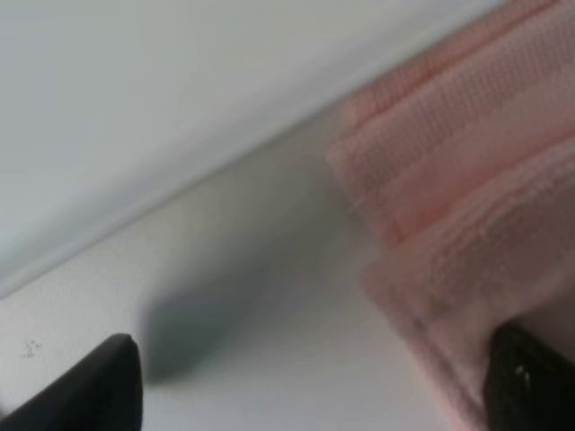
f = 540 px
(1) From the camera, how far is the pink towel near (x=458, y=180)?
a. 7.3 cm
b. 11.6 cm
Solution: b. 11.6 cm
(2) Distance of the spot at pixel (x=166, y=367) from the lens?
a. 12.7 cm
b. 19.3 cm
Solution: a. 12.7 cm
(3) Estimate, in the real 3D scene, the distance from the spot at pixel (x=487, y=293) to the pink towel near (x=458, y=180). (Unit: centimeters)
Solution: 2.5 cm
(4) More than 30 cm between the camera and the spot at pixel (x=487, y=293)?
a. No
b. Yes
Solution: a. No
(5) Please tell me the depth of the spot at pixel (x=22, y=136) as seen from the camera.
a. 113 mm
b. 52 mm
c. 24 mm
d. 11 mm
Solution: a. 113 mm
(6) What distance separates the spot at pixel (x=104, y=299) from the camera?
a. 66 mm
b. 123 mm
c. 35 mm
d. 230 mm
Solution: b. 123 mm
